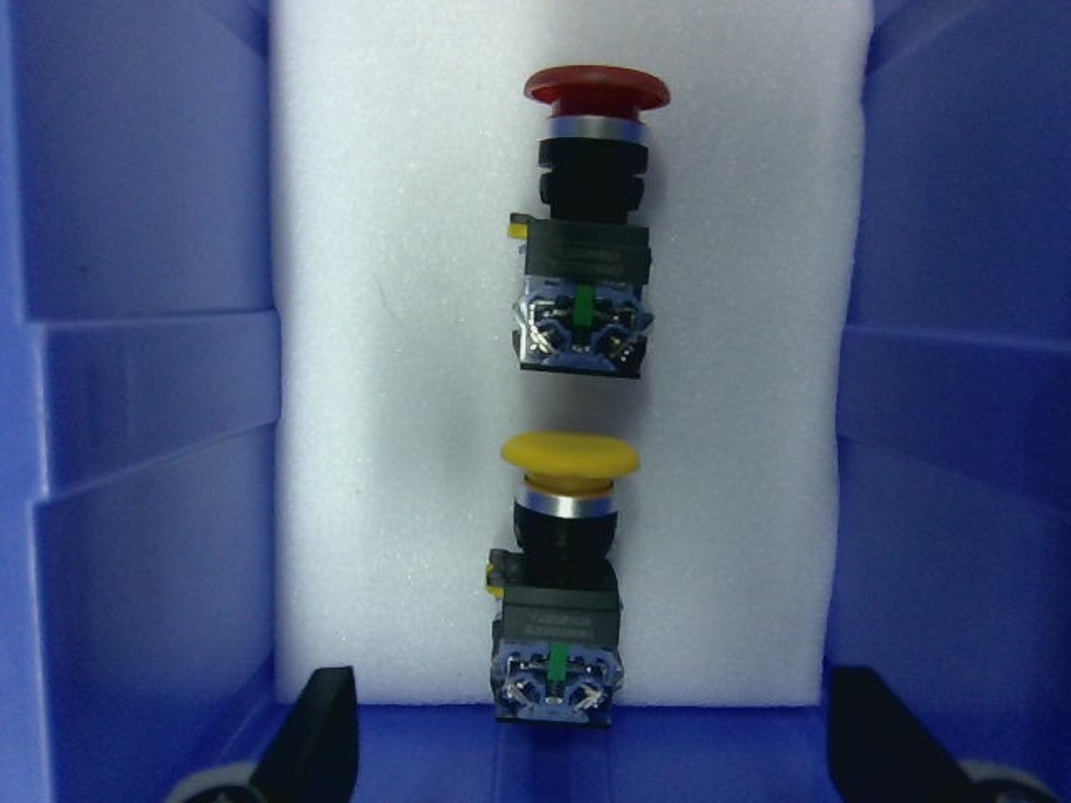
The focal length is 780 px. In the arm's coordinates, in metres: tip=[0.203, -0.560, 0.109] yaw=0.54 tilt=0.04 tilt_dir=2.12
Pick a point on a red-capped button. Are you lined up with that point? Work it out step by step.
Red-capped button: pixel (599, 91)
Spot straight below the gripper: (587, 600)
Gap right in the picture ≈ 0.005 m
Gap up in the picture ≈ 0.132 m
Picture right, in the arm's axes = (cos(yaw), sin(yaw)) = (cos(0.54), sin(0.54)) = (0.858, 0.514)
Picture up, in the arm's axes = (-sin(yaw), cos(yaw)) = (-0.514, 0.858)
Move = gap right × picture right + gap up × picture up = 0.005 × (0.858, 0.514) + 0.132 × (-0.514, 0.858) = (-0.064, 0.116) m
New position = tip + move = (0.203, -0.560) + (-0.064, 0.116) = (0.139, -0.444) m
Distance to move = √((-0.064)² + 0.116²) = 0.132 m
Lined up (within 0.02 m)? 0.132 ≥ 0.02, so no
